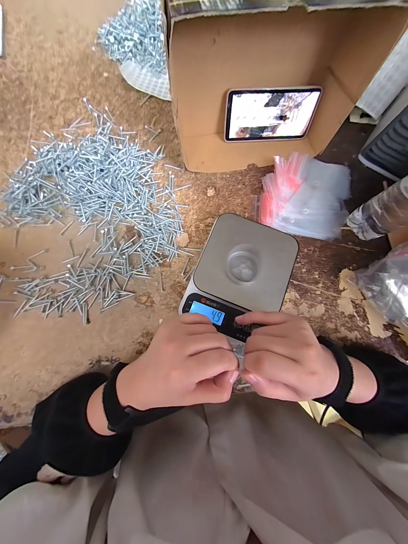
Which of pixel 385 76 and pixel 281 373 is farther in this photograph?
pixel 385 76

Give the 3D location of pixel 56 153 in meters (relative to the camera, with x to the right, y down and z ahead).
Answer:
(-0.263, -0.212, 0.335)

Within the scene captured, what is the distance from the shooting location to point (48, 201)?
33.5 centimetres

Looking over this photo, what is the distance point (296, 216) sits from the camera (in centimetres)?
34.2

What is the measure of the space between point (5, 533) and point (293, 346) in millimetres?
316

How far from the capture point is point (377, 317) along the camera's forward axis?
30.6 cm

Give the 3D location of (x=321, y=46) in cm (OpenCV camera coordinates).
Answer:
(17.8, -34.1, 28.5)

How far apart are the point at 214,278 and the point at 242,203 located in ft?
0.541

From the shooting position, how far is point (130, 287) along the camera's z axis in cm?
31.5

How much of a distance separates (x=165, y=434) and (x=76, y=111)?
0.624 m

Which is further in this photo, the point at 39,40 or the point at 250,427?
the point at 39,40

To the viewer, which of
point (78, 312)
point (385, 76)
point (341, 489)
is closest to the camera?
point (341, 489)

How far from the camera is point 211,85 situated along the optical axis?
310 millimetres

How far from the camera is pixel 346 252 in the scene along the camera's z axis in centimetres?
34.1

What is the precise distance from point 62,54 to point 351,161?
0.672 metres

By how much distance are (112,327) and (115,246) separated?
0.449 ft

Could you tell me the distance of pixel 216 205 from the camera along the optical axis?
353 millimetres

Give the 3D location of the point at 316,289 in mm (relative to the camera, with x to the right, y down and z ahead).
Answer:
(193, 30, 322)

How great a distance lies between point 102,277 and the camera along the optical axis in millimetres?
315

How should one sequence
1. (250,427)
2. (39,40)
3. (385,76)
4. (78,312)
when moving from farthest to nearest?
(39,40) > (385,76) > (78,312) > (250,427)

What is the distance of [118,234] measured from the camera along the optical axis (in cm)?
33.3

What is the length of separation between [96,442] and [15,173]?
0.452m

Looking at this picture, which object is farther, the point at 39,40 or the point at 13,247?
the point at 39,40
